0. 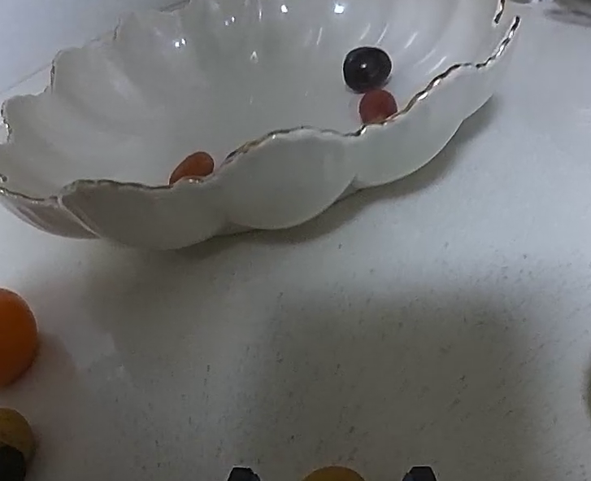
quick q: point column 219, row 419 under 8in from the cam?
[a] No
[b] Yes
b

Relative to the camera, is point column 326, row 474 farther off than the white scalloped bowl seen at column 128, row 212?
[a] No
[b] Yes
a

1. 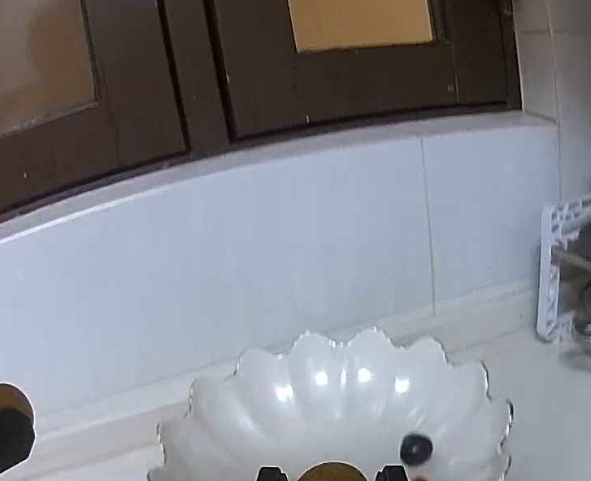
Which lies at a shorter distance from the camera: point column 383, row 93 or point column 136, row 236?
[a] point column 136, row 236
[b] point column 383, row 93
a

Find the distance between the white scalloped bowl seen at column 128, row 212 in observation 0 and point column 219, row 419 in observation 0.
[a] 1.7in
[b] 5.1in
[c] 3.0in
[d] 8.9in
c

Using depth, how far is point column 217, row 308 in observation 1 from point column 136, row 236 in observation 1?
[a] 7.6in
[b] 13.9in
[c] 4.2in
c

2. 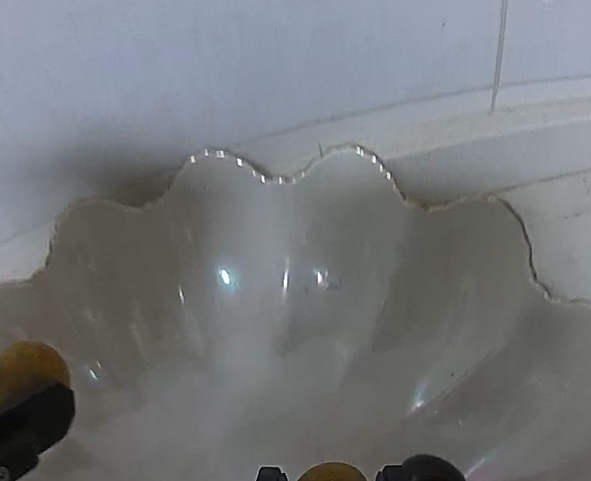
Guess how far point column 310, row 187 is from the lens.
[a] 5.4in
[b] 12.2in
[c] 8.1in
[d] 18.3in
c

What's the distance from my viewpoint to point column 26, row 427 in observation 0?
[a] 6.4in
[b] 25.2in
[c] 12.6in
a

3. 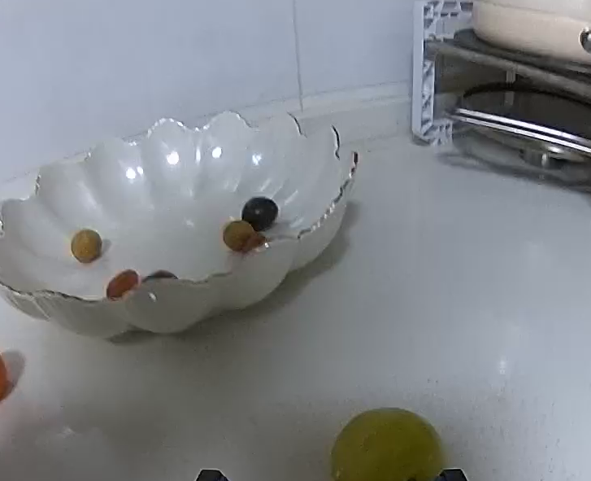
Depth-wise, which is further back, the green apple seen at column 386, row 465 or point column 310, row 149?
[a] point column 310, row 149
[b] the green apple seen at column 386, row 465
a

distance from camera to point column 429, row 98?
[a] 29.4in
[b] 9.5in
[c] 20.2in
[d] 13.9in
c

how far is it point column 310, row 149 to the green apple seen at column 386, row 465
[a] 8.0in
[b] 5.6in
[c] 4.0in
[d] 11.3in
d

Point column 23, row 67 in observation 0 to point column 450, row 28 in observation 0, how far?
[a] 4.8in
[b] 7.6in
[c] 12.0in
c

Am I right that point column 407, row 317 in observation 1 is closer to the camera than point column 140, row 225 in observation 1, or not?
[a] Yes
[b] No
b

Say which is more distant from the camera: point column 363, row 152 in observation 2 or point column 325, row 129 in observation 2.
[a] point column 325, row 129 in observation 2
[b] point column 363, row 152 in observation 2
a

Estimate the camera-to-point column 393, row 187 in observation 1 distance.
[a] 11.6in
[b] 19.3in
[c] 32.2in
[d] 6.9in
b

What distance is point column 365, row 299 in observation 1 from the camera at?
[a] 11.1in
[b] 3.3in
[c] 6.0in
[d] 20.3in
d

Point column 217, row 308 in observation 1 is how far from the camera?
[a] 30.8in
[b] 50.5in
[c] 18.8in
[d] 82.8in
c

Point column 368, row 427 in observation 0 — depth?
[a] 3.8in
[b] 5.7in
b

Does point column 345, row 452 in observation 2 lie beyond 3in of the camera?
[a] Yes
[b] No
a

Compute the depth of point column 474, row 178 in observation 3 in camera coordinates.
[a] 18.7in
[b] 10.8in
a

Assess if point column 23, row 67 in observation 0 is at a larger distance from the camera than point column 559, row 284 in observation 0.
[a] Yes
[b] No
a

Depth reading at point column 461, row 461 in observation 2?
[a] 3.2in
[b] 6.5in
b

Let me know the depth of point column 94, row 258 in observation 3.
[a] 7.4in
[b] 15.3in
b

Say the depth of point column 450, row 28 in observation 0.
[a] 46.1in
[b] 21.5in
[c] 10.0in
c

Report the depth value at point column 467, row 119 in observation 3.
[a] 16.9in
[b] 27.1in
a

